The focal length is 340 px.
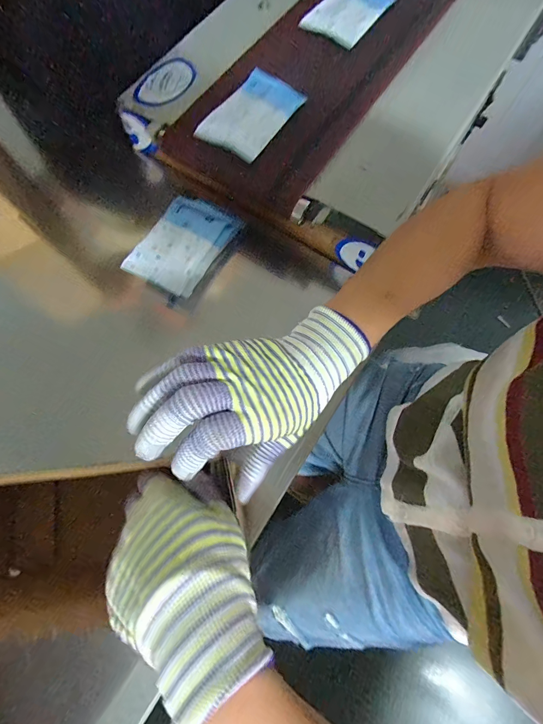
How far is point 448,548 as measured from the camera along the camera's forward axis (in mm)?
351

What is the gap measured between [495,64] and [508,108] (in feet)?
1.317

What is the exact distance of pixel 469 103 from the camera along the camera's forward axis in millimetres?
1316

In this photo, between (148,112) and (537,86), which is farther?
(537,86)

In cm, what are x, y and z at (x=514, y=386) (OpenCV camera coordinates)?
(19.4, 1.9, 27.5)

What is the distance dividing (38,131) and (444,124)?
1.471 m

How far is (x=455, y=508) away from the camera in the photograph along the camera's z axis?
1.118 ft

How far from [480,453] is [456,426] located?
0.078 metres

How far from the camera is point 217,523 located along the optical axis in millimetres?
209

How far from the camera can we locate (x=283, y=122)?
433 mm

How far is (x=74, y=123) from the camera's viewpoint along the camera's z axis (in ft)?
2.185

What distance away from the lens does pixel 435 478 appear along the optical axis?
35.7 centimetres

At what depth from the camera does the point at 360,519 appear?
0.468 meters

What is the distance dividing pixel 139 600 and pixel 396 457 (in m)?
0.322

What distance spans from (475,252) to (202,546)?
0.311 m

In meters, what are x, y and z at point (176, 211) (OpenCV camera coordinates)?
(-0.123, -0.196, 0.450)

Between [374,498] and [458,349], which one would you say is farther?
[458,349]

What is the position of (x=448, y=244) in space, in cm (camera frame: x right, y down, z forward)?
(15.7, -10.4, 30.6)

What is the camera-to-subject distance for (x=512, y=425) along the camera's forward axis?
0.877 feet

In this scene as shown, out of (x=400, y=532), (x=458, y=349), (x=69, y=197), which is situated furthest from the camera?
(x=69, y=197)

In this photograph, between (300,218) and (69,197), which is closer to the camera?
(300,218)

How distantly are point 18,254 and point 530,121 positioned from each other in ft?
4.296

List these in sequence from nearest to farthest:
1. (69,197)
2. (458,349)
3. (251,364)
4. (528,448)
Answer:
(251,364) < (528,448) < (458,349) < (69,197)
